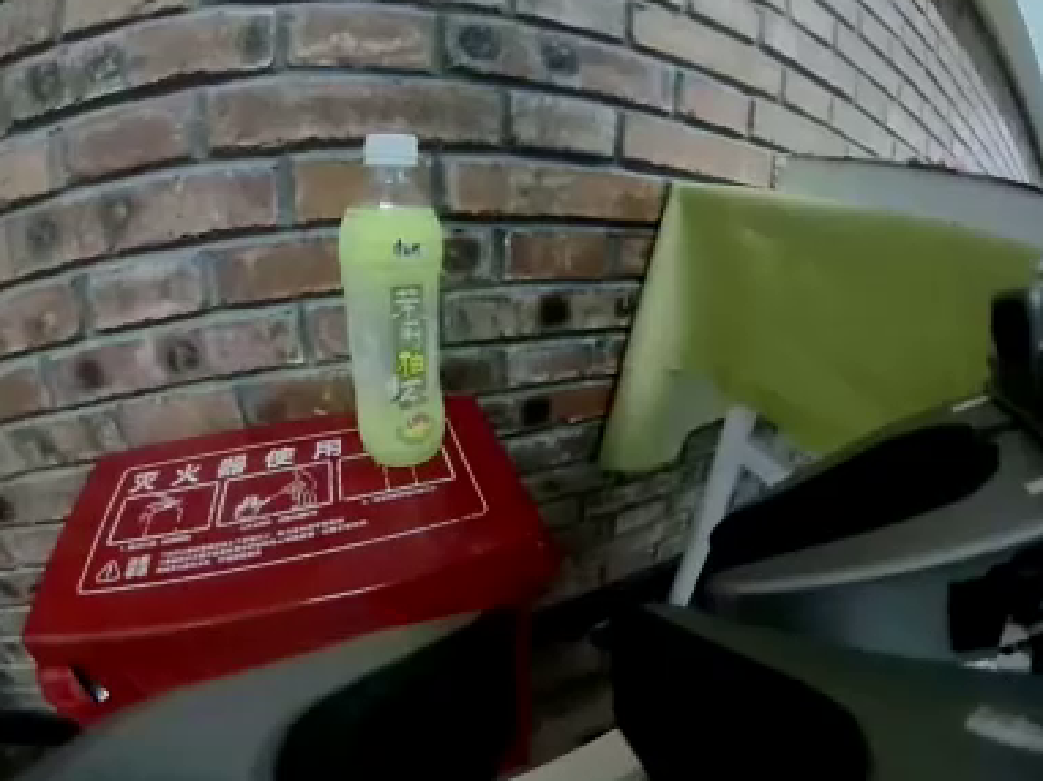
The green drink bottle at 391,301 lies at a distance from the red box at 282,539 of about 16.5 centimeters.
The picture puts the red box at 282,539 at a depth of 22.9 centimeters.
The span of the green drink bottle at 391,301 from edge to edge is 5.9 centimeters.
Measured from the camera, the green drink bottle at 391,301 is 23.2 centimeters away.
